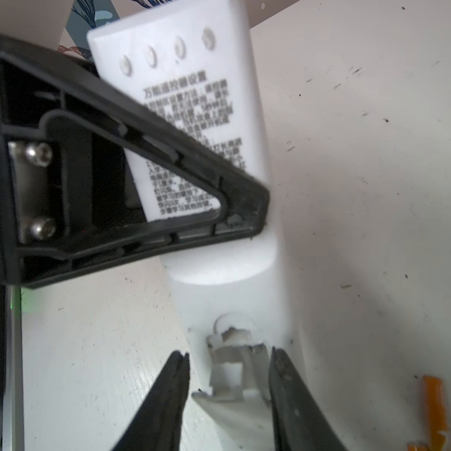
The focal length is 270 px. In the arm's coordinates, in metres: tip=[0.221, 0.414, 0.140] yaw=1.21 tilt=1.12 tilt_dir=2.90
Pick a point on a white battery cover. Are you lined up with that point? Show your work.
White battery cover: pixel (244, 423)
Spot straight below the gripper: (230, 366)
Offset right in the picture: about 0.001 m
Offset up in the picture: about -0.017 m
Picture right, in the arm's axes = (cos(yaw), sin(yaw)) = (cos(1.21), sin(1.21)) = (0.353, 0.936)
Picture up, in the arm's axes = (-sin(yaw), cos(yaw)) = (-0.936, 0.353)
Move = offset right * picture right + offset up * picture up = 0.001 * (0.353, 0.936) + (-0.017) * (-0.936, 0.353) = (0.016, -0.005) m
Target = tip + move = (0.221, 0.414) + (0.016, -0.005) = (0.237, 0.409) m
Distance to move = sqrt(0.016^2 + (-0.005)^2) = 0.017 m
Lined up (within 0.02 m)? 0.017 < 0.02, so yes
